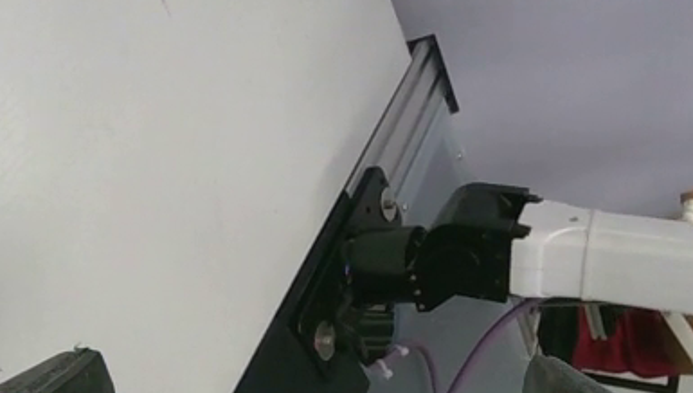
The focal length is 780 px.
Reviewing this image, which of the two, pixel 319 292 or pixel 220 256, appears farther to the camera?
pixel 319 292

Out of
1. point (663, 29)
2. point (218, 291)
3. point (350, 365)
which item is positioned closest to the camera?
point (218, 291)

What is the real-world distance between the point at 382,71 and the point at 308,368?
0.30 metres

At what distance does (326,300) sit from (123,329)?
209 millimetres

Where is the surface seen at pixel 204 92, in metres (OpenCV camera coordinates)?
(-0.090, -0.064, 0.504)

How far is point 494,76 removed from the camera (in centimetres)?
86.3

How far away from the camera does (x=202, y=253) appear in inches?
19.19

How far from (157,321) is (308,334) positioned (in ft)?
0.51

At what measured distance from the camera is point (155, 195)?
455 millimetres

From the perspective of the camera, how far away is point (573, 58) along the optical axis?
827 millimetres

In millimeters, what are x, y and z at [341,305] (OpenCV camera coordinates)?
(-5, 87, 617)

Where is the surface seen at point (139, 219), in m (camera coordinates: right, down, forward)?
(-0.117, 0.013, 0.441)

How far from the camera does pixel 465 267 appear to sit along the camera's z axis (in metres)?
0.58

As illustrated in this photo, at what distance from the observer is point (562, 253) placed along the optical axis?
1.796 feet

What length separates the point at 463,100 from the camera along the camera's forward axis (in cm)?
89.2

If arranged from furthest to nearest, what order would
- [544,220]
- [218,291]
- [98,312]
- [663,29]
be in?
[663,29]
[544,220]
[218,291]
[98,312]

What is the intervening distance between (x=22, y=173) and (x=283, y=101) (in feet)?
0.80

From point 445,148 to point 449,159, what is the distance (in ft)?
0.04

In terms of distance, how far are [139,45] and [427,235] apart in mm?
257

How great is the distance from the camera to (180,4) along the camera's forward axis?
1.620 feet

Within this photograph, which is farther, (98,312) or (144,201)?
(144,201)

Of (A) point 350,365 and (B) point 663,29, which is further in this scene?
(B) point 663,29

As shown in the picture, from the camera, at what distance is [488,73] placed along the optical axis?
0.86 m
